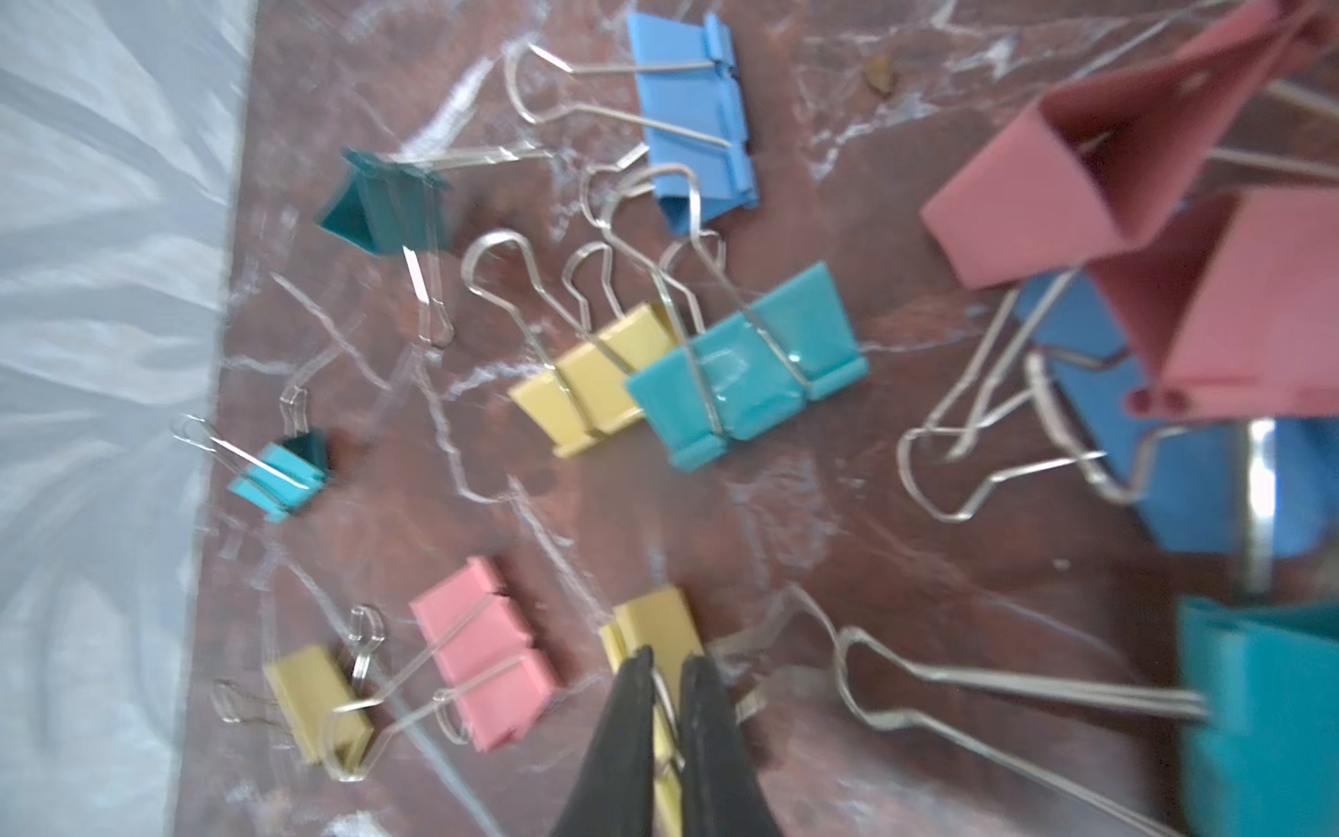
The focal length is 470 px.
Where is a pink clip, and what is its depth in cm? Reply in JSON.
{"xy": [1071, 190], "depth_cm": 5.7}
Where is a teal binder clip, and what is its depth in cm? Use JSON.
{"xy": [778, 356], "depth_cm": 10.5}
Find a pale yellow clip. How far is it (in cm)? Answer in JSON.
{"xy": [653, 620], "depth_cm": 12.1}
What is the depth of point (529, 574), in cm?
16.0
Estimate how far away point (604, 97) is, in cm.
15.8
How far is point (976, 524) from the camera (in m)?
0.098
